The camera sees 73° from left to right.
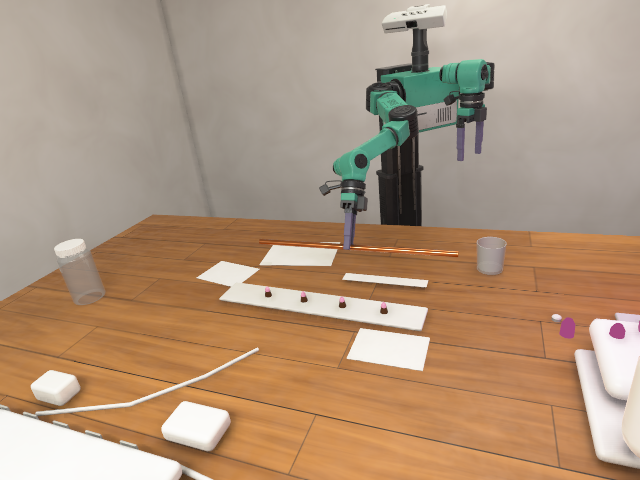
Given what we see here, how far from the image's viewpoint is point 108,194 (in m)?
2.552

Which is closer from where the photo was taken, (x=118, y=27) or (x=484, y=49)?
(x=484, y=49)

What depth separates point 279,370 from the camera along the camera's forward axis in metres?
1.020

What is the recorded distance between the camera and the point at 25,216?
2102 mm

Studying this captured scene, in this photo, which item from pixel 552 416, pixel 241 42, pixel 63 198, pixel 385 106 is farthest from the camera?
pixel 241 42

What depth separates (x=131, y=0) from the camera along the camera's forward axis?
8.626ft

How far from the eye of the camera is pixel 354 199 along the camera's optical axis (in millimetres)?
1136

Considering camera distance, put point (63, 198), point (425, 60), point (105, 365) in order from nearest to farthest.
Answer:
1. point (105, 365)
2. point (425, 60)
3. point (63, 198)

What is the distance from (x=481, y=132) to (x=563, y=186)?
150.3 cm

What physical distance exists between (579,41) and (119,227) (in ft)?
8.997

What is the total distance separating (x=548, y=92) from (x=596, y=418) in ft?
6.636

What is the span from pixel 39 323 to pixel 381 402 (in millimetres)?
1088

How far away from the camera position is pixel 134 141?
2714mm

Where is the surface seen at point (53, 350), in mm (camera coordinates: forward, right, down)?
(1193, -740, 307)

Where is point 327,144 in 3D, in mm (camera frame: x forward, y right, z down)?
(2877, 50, -639)

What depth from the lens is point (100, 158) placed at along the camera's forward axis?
248.6 centimetres

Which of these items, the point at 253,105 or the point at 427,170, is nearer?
the point at 427,170

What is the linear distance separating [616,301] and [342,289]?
0.728m

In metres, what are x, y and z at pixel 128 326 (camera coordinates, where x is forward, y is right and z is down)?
(1.260, -0.561, 0.254)

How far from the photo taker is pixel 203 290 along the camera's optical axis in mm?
1402

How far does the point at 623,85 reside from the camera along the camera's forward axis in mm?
2177

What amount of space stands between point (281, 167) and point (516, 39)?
5.356 feet

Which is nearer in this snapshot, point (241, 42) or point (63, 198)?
point (63, 198)
